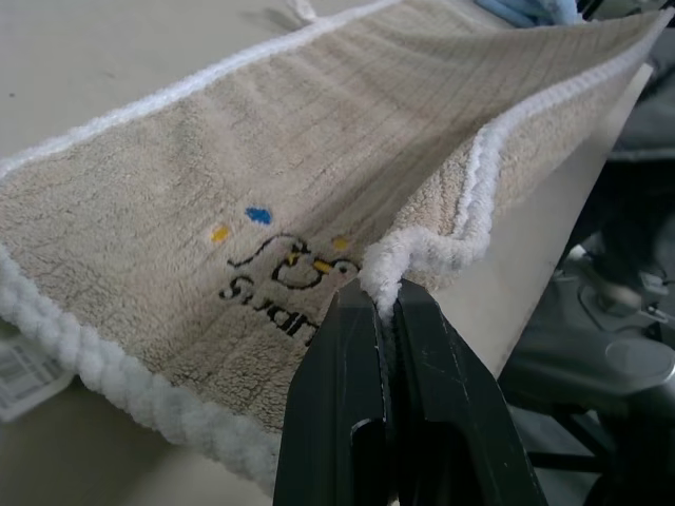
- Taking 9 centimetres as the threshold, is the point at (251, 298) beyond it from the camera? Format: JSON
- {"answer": true}
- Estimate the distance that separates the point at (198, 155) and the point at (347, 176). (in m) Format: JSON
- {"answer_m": 0.063}
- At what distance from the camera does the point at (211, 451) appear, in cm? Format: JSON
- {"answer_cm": 9.8}
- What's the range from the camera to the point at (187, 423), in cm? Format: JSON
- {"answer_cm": 10.1}
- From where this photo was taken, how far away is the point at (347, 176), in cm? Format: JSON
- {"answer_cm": 18.3}
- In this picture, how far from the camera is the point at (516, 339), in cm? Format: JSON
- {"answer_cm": 18.8}
